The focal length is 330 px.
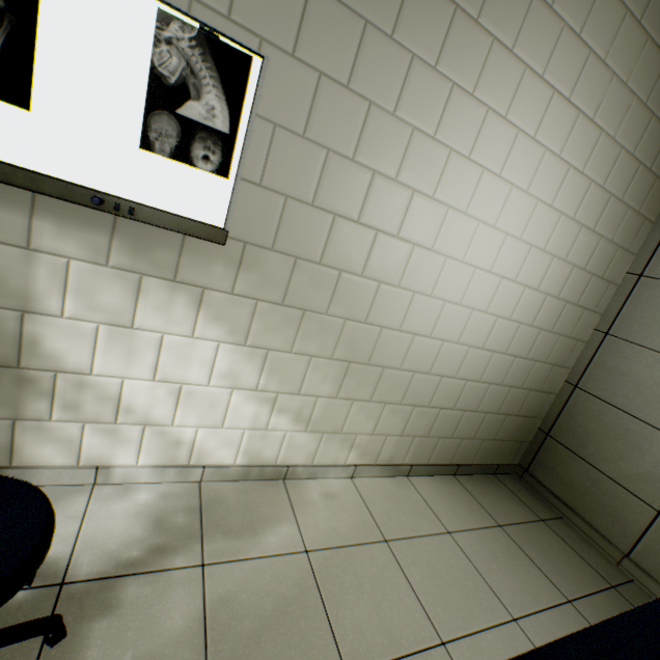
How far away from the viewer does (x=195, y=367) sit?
1636 mm

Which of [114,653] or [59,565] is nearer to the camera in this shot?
[114,653]

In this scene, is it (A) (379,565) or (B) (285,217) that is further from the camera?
(A) (379,565)

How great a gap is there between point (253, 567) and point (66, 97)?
195 centimetres

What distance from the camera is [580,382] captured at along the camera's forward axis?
277 cm

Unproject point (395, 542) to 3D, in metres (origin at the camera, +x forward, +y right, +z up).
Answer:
(1.92, 0.38, -1.22)

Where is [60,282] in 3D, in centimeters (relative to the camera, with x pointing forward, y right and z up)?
(131, -106, 19)

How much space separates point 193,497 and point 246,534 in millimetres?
351

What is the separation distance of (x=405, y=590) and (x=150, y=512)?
1.31m

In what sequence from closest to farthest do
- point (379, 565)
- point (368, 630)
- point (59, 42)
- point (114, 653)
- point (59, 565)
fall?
point (59, 42) → point (114, 653) → point (59, 565) → point (368, 630) → point (379, 565)

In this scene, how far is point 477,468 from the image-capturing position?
286cm

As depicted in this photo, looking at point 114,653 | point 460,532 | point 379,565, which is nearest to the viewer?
point 114,653

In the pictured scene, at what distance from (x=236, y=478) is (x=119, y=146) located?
5.65 feet

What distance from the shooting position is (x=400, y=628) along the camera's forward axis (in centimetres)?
148

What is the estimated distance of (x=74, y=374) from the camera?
145 centimetres

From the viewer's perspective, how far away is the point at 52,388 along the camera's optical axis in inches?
56.6

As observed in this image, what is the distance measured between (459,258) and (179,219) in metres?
1.52

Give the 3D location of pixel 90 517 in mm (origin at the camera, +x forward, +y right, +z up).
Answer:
(1495, -1079, -844)

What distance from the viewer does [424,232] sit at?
1.83 meters

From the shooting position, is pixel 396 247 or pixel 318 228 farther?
pixel 396 247

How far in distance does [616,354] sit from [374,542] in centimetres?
233

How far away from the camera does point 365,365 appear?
2022 millimetres

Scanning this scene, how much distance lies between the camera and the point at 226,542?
62.6 inches
